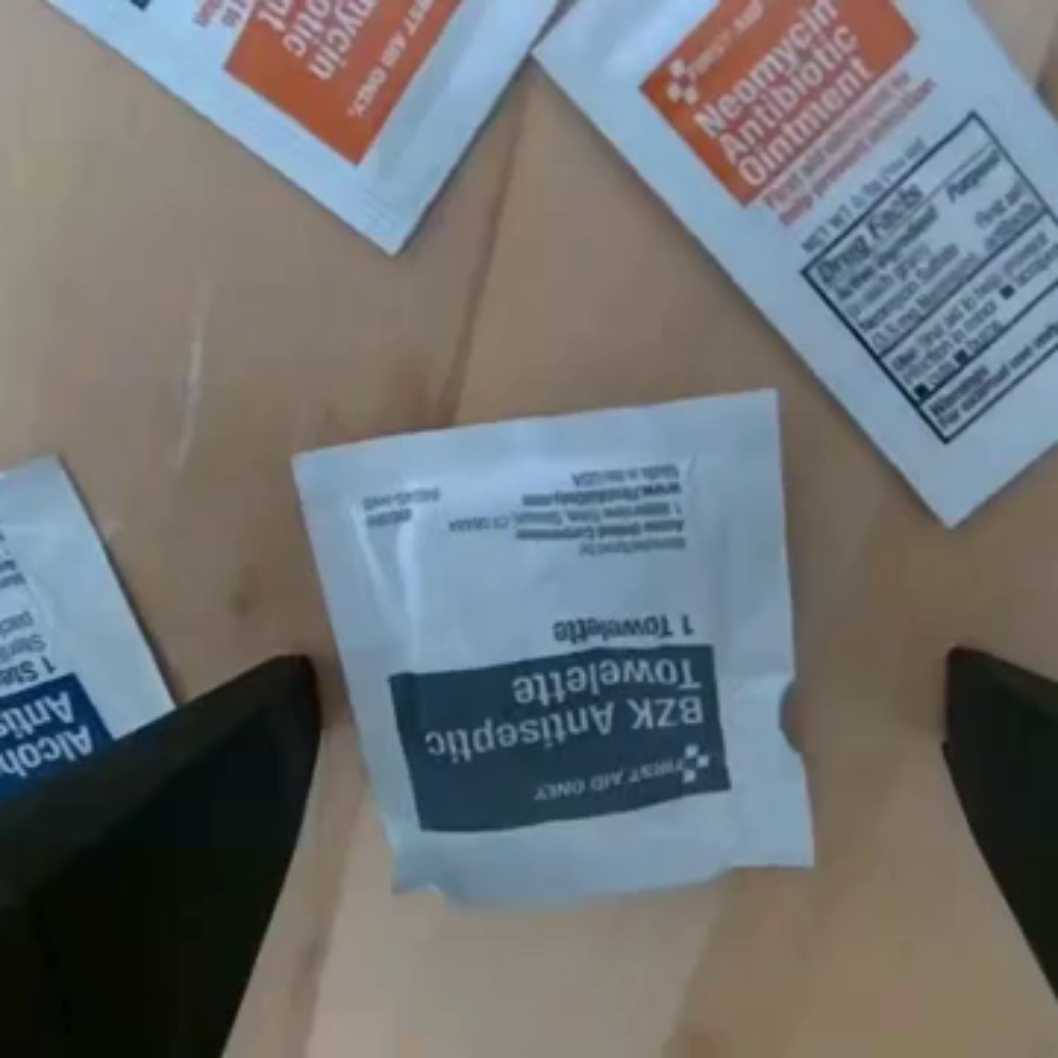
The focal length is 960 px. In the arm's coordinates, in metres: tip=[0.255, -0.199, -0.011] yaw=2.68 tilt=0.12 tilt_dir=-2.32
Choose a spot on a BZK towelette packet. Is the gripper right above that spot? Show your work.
BZK towelette packet: at (559, 648)
Where the gripper would land: (639, 703)
Gap right in the picture ≈ -0.009 m
Gap up in the picture ≈ 0.009 m
Picture right, in the arm's axes = (cos(yaw), sin(yaw)) = (cos(2.68), sin(2.68)) = (-0.895, 0.445)
Picture up, in the arm's axes = (-sin(yaw), cos(yaw)) = (-0.445, -0.895)
Move = gap right × picture right + gap up × picture up = -0.009 × (-0.895, 0.445) + 0.009 × (-0.445, -0.895) = (0.004, -0.012) m
New position = tip + move = (0.255, -0.199) + (0.004, -0.012) = (0.259, -0.211) m
Distance to move = √(0.004² + (-0.012)²) = 0.013 m
Lined up (within 0.02 m)? 0.013 < 0.02, so yes
